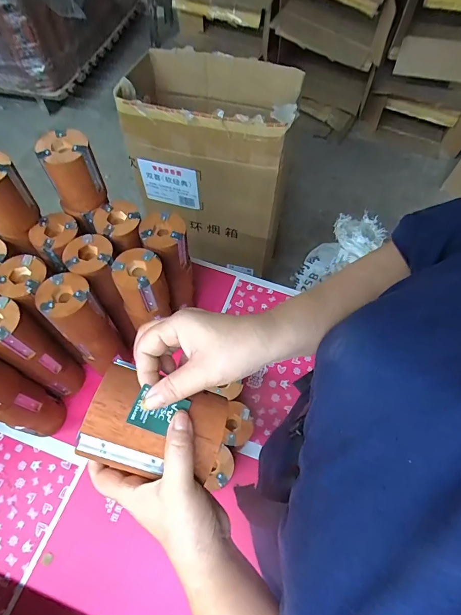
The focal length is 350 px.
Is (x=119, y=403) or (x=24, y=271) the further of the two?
(x=24, y=271)

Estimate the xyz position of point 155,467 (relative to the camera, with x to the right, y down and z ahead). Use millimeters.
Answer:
(-57, 122, 264)

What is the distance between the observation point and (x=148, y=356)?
0.26 meters

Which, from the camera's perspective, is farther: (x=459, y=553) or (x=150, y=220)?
(x=150, y=220)

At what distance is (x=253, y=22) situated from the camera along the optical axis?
1632 millimetres

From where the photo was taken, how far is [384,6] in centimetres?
132.5

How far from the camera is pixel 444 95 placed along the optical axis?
1638 millimetres

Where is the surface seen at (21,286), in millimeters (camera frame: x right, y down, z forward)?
(-323, -32, 541)

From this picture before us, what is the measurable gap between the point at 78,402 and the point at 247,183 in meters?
0.71

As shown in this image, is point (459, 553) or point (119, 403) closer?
point (459, 553)

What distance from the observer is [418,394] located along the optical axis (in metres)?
0.17

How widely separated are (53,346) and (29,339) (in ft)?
0.29

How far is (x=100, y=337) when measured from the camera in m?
0.62

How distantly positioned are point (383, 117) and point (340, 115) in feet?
0.84

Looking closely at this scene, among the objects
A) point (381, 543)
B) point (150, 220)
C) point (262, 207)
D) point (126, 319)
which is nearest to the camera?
point (381, 543)

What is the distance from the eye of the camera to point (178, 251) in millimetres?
605

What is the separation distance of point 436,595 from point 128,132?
1066mm

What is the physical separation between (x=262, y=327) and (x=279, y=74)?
0.94 metres

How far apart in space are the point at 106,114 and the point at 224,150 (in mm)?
1408

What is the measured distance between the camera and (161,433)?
25.6 cm

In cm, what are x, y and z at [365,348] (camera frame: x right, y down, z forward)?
(8.2, 2.5, 21.2)

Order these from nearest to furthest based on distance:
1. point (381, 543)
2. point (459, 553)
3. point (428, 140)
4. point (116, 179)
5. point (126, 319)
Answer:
1. point (459, 553)
2. point (381, 543)
3. point (126, 319)
4. point (116, 179)
5. point (428, 140)

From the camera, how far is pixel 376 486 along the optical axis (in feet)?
0.54
